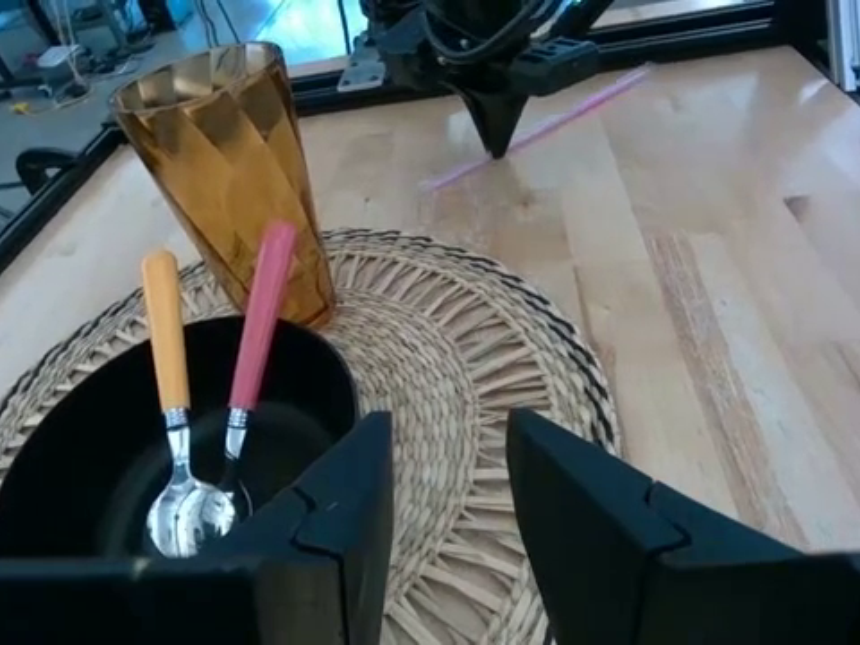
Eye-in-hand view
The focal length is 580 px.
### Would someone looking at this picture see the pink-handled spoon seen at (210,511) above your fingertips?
no

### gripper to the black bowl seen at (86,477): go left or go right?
left

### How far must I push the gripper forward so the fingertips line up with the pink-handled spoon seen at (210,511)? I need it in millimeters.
about 111mm

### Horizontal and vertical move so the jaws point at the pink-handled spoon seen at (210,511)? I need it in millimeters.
left by 89mm, down by 104mm

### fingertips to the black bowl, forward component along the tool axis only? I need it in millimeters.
about 144mm

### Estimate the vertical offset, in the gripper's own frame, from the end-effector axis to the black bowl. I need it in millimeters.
down by 110mm

